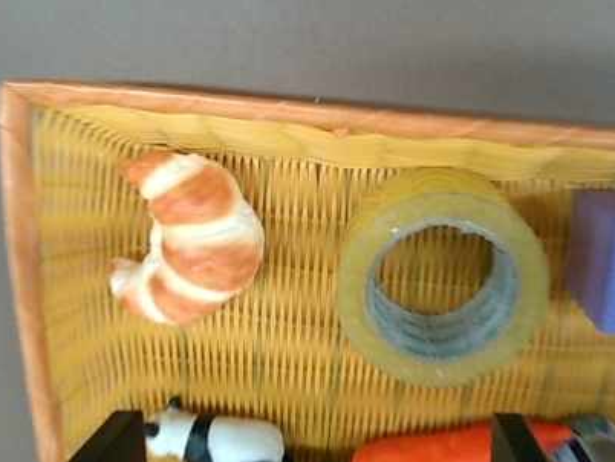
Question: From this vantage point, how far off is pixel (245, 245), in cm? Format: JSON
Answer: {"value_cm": 31.7}

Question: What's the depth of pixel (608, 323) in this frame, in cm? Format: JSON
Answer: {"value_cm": 28.7}

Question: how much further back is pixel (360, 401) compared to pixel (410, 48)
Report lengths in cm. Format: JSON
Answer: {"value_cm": 6.2}

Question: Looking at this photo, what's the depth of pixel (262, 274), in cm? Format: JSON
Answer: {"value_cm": 36.3}

